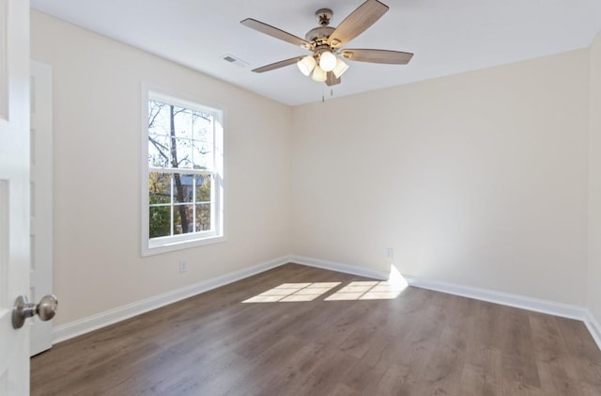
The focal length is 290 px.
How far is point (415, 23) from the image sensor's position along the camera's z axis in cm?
232

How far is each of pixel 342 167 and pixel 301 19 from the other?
2.27 metres

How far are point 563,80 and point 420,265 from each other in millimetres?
2365

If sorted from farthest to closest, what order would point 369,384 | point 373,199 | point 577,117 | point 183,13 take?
1. point 373,199
2. point 577,117
3. point 183,13
4. point 369,384

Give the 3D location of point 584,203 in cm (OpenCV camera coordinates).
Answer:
(265, 5, 272)

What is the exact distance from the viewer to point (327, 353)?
7.25 feet

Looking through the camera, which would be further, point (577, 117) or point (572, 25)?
point (577, 117)

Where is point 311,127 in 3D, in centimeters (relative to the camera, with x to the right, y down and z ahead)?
(17, -109, 453)

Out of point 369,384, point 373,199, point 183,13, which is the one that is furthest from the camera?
point 373,199

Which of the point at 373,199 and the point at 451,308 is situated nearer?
the point at 451,308

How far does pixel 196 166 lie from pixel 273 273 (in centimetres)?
182

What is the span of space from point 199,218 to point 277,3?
2432 millimetres

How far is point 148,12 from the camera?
221cm

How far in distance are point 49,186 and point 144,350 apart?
1432 mm

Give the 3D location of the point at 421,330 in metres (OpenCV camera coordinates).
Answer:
(1.06, 1.16, 2.55)

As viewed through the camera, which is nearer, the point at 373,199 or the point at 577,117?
the point at 577,117

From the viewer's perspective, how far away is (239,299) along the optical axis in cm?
321

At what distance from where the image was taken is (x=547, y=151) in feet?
9.41

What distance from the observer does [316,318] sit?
278 cm

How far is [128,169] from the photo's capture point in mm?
2746

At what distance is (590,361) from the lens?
211 cm

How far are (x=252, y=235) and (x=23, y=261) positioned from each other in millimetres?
3386

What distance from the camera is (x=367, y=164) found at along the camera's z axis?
4.01m
